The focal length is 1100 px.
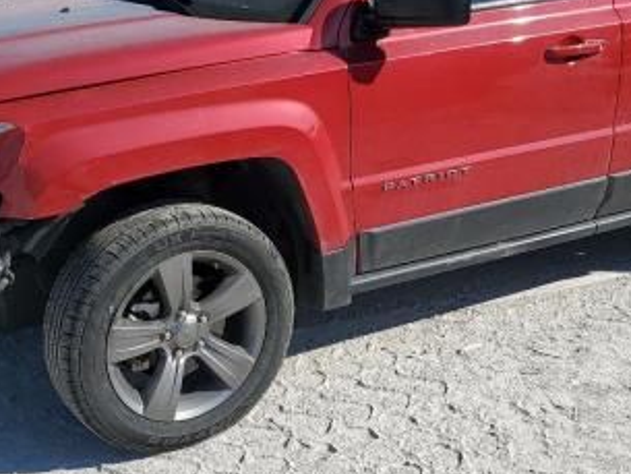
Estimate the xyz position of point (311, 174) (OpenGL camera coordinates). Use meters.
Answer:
(-0.01, 0.20, -3.58)

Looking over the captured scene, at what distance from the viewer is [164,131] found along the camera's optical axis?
10.7ft

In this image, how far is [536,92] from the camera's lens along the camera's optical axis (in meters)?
4.05

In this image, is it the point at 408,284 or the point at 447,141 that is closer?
the point at 447,141

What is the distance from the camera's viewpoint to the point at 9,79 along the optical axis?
3.16 metres

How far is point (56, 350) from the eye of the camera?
3309 millimetres

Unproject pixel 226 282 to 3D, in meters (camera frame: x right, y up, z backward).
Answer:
(-0.29, -0.15, -3.56)

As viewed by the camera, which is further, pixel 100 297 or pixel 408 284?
pixel 408 284

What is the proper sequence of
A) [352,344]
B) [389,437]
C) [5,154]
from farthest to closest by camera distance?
1. [352,344]
2. [389,437]
3. [5,154]

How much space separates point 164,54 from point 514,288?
223cm

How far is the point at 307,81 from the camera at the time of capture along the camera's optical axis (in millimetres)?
3532

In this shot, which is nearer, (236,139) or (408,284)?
(236,139)

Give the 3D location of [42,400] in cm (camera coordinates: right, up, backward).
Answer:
(-98, -59, -394)

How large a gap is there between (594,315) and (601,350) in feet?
1.15

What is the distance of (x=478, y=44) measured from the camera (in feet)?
12.7

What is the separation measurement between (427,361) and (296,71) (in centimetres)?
133

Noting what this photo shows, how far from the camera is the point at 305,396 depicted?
13.1 feet

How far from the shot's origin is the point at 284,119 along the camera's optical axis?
3.46 m

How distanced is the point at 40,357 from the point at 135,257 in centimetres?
118

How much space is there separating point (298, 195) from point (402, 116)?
18.5 inches

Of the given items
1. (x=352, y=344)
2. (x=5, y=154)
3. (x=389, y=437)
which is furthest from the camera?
(x=352, y=344)

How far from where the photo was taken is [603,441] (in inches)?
144

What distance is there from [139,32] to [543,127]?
1.56m
